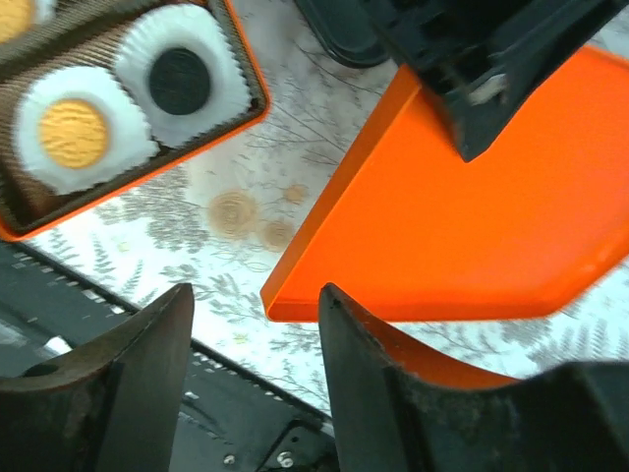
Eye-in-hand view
The camera is separated from the dark round disc by 12.2 inches.
To grasp the dark round disc, the gripper must open about 1.8 inches.
